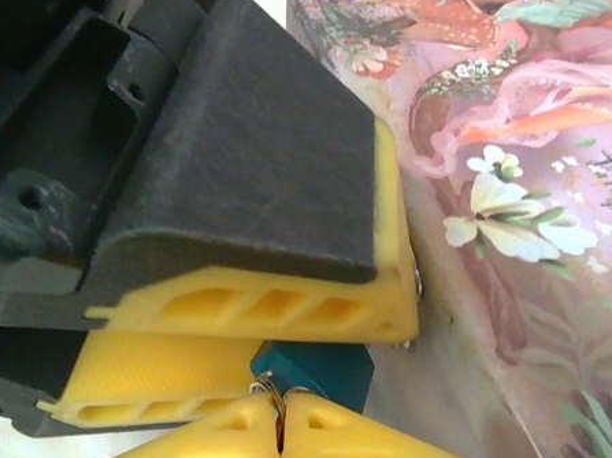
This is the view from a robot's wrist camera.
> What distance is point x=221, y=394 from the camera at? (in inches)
4.3 inches
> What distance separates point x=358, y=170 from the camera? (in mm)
82 millimeters
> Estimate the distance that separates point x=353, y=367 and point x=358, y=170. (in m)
0.047 meters
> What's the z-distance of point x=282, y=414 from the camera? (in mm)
82 millimeters
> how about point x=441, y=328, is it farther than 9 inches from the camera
Nope
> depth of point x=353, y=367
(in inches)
4.4 inches
